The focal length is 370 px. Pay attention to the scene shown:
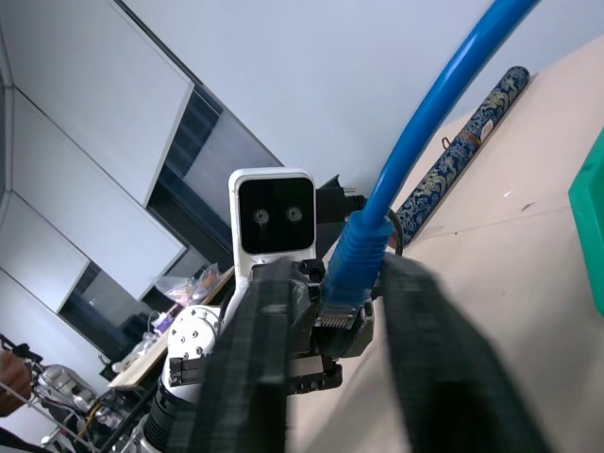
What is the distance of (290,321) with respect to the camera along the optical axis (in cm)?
7.2

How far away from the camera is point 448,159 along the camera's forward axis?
0.503 meters

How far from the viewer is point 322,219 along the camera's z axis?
0.710ft

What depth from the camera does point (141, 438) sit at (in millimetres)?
307

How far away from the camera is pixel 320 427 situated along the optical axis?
32.7cm

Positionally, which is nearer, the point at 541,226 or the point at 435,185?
the point at 541,226

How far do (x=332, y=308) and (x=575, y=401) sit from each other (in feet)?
0.522

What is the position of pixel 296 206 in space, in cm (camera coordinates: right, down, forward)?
(0.0, -1.1, 20.4)

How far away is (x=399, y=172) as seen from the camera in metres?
0.077

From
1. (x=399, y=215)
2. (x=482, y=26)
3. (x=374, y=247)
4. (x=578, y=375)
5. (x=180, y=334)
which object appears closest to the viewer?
(x=482, y=26)

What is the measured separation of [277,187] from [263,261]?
4.1cm

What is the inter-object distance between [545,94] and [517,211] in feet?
0.841

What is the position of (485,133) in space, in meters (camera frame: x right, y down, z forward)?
(0.267, -0.131, 0.521)

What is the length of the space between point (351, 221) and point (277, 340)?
0.111ft

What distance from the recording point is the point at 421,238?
1.539ft

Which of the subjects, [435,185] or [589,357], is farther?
[435,185]

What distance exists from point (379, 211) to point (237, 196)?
0.128 meters

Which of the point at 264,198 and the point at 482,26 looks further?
the point at 264,198

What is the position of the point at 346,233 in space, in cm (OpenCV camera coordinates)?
(1.2, 0.2, 8.9)

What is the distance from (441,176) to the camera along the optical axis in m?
0.494

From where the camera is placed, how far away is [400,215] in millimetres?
479

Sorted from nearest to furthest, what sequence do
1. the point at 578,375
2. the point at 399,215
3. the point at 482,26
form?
the point at 482,26
the point at 578,375
the point at 399,215
